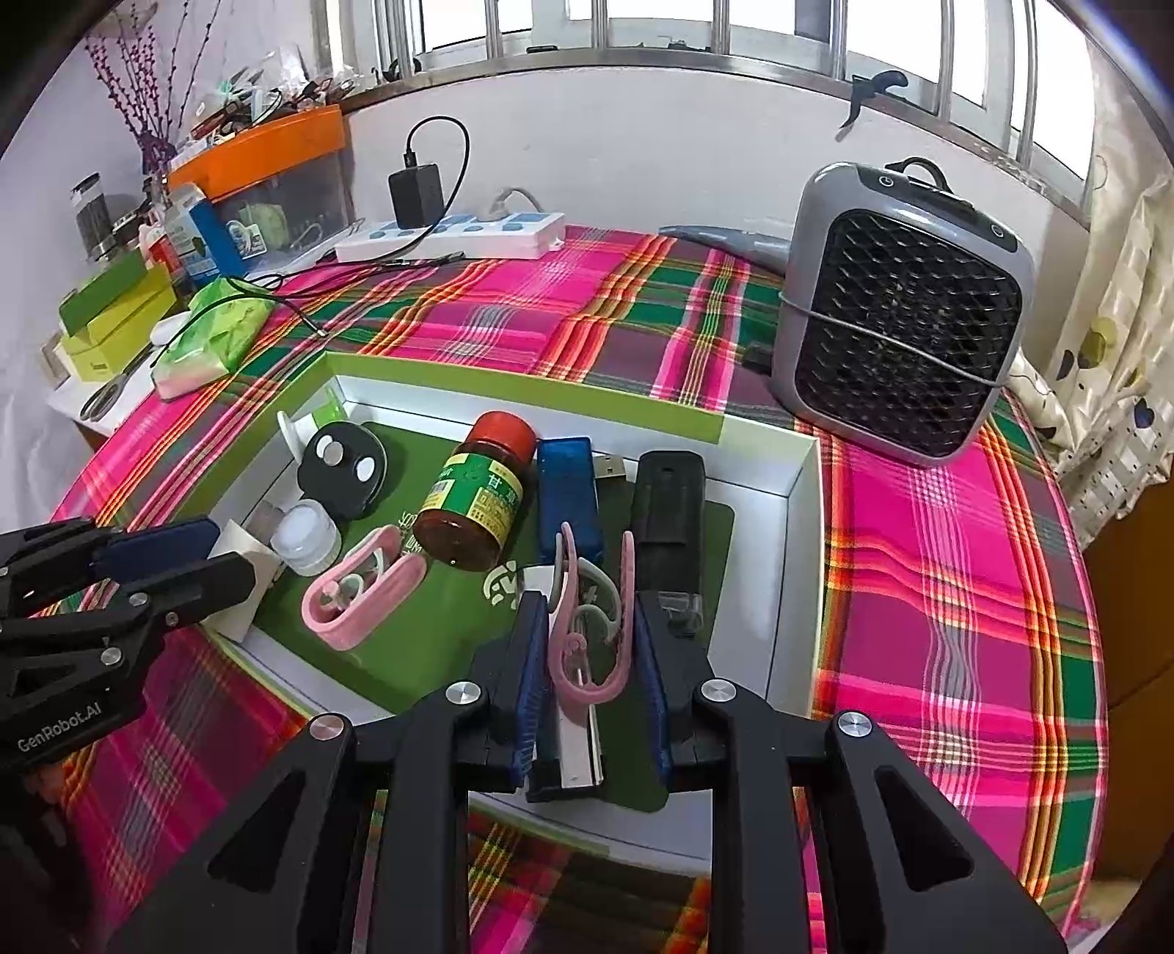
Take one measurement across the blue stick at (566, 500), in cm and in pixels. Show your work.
Physical size ~ 2.1 cm
Endpoints: (537, 501), (597, 500)
Size in the image = sqrt((597 - 537)**2 + (501 - 500)**2) = 60 px
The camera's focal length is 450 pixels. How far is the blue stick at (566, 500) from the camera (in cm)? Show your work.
Depth = focal length * physical size / size in the image = 450 * 2.1 / 60 = 15.8 cm
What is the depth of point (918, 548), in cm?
15.6
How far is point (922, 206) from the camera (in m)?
0.11
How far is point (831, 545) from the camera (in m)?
0.16
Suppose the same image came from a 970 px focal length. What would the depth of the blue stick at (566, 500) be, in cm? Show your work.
Depth = focal length * physical size / size in the image = 970 * 2.1 / 60 = 34.0 cm
